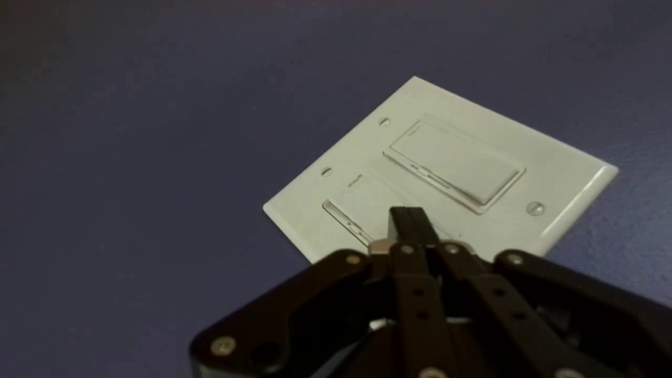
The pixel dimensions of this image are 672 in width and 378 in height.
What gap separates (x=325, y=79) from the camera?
308 mm

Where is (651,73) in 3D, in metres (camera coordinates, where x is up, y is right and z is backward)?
(0.070, 0.187, -0.231)

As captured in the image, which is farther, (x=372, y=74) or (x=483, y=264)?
(x=372, y=74)

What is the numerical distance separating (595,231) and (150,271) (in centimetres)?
26.3

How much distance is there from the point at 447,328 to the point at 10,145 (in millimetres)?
475

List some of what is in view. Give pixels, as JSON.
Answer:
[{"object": "rocker", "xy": [367, 197]}, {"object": "switch", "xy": [436, 170]}]

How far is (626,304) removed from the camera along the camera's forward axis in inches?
3.87

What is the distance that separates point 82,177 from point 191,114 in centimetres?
10.8

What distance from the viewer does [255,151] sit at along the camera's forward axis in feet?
0.932

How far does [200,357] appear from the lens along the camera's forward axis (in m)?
0.081

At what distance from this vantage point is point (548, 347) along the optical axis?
7.6cm

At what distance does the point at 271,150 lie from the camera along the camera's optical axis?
0.280 meters

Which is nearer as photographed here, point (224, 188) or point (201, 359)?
point (201, 359)

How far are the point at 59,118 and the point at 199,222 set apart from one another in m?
0.246

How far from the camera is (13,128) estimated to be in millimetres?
407

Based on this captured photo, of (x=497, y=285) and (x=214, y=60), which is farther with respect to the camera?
(x=214, y=60)

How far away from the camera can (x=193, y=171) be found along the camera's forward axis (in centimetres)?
29.2

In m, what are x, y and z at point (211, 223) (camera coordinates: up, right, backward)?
(-0.022, -0.086, -0.263)
